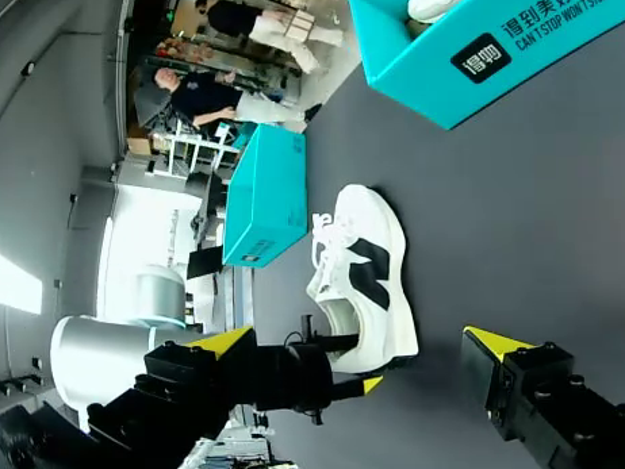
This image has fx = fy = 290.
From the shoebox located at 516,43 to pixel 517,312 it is 29 centimetres.
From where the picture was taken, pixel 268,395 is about 25 centimetres away.
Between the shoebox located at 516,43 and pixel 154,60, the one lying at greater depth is pixel 154,60.
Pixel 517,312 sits 23 centimetres from the camera.
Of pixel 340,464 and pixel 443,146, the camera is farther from pixel 340,464.
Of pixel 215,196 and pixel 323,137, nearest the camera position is pixel 323,137.
